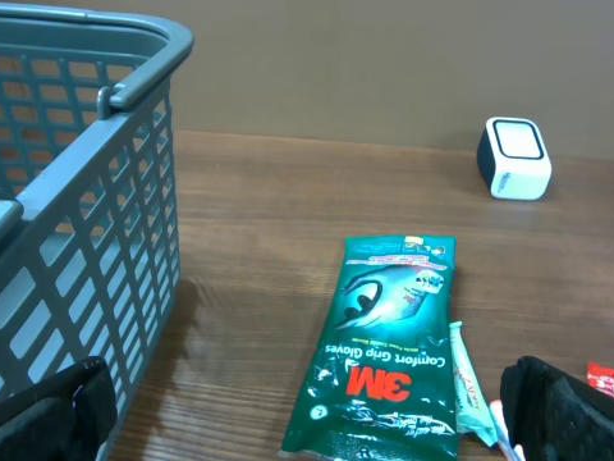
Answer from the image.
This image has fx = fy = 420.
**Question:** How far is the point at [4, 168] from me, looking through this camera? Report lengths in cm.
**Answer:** 43.6 centimeters

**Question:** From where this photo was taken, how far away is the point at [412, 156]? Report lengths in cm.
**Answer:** 74.0 centimeters

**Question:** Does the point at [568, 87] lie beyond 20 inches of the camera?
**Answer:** yes

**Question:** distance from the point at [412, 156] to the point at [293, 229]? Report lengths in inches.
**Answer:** 11.6 inches

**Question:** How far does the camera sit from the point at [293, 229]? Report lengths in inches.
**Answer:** 22.7 inches

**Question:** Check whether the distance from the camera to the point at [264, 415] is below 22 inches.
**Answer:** yes

